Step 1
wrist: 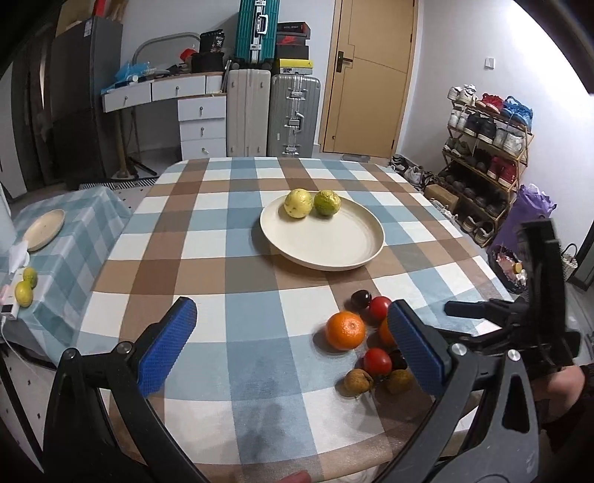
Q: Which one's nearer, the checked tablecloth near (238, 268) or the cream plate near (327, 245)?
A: checked tablecloth
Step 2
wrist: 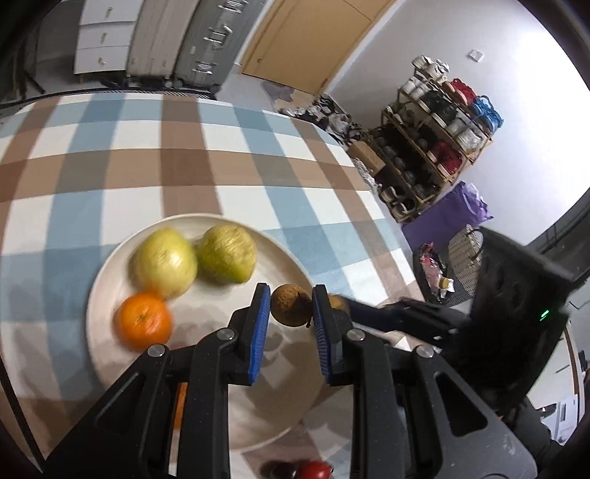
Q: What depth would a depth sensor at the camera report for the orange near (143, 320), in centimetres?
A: 13.4
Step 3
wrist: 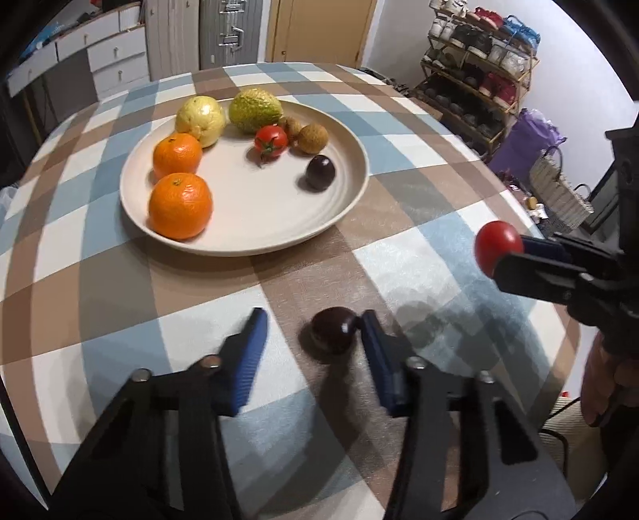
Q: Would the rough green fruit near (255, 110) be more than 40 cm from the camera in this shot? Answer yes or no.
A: no
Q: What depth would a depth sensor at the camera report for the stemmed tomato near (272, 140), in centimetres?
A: 20.6
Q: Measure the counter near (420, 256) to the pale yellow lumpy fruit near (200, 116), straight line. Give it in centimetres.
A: 23.8
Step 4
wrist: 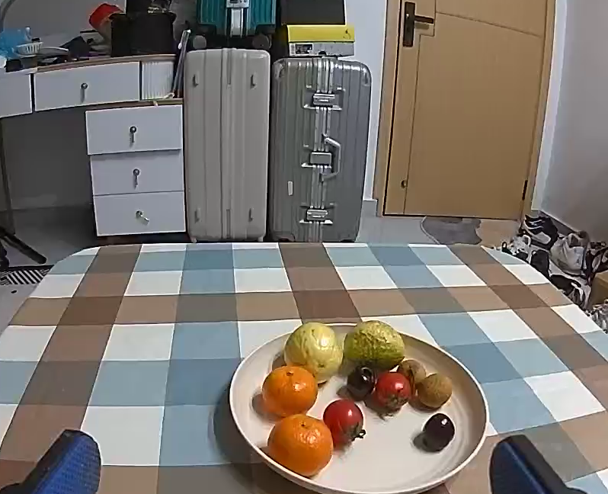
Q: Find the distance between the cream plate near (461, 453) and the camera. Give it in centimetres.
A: 34.0
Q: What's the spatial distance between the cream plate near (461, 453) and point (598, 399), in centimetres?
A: 21.4
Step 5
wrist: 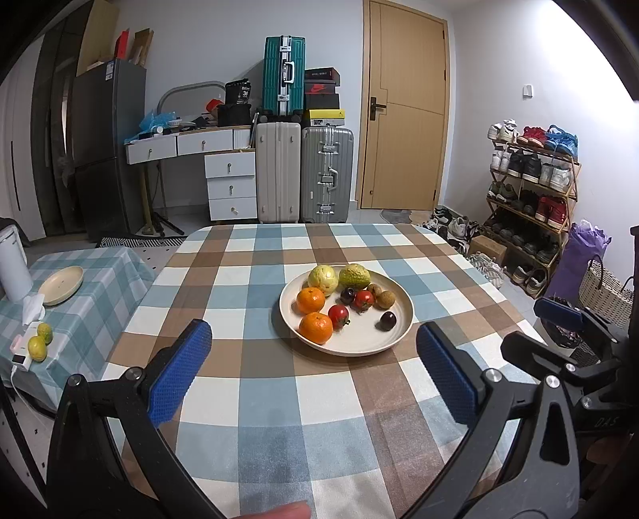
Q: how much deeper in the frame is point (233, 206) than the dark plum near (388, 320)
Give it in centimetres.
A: 156.8
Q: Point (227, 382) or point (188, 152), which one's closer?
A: point (227, 382)
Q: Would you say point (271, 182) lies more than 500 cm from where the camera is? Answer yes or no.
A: no
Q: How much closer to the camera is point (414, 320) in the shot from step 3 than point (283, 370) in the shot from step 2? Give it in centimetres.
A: 4.1
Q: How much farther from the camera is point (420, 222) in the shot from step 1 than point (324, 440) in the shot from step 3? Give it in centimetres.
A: 39.1
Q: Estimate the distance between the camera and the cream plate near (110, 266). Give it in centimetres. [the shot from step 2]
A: 14.7
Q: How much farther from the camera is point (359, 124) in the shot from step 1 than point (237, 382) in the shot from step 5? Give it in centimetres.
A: 213.5
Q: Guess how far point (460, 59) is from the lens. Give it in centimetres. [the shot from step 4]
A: 245.4
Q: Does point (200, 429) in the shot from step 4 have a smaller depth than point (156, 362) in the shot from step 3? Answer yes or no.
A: no
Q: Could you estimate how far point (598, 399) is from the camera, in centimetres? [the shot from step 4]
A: 42.3
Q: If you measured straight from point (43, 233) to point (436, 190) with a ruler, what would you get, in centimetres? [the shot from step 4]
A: 223.2
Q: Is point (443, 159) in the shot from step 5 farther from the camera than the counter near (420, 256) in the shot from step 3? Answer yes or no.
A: yes
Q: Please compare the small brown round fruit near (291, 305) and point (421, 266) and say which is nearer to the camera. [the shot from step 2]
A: small brown round fruit near (291, 305)
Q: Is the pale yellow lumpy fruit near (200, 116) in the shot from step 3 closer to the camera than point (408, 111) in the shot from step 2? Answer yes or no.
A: yes
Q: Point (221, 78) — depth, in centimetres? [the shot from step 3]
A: 37.2
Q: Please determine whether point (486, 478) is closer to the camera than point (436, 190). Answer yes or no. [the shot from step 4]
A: yes
